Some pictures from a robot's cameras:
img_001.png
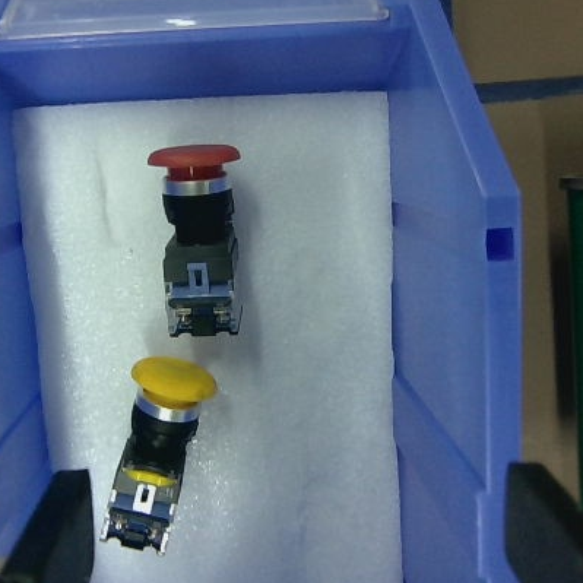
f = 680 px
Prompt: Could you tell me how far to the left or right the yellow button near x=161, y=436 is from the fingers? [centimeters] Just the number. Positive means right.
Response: -4.8

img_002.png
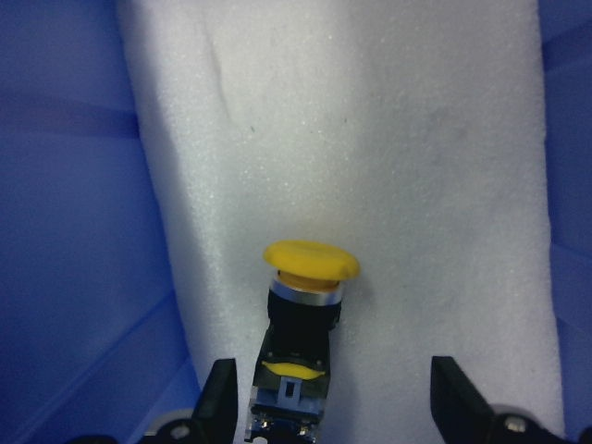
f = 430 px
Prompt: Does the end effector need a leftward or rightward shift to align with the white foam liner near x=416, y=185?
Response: right

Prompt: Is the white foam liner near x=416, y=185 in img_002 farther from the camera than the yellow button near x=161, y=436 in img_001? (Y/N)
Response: N

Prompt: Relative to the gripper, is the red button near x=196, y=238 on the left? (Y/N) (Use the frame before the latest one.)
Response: Y

